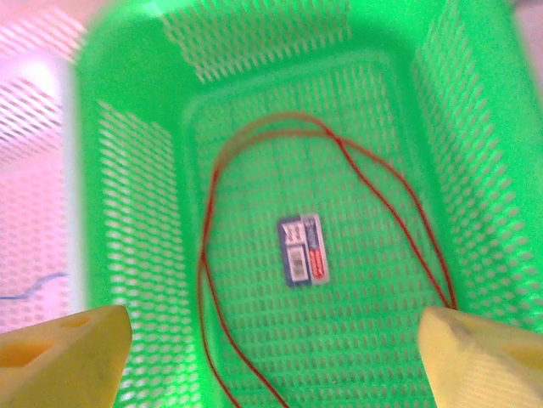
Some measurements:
> Which side should I shove the green basket at pixel (419, 80) from, left or right, so it slides out of the frame across the more distant side edge?
Right
> Where should a robot be, left or right of the green basket at pixel (419, 80), to pull it away from the side edge of the picture it's nearest?
Left
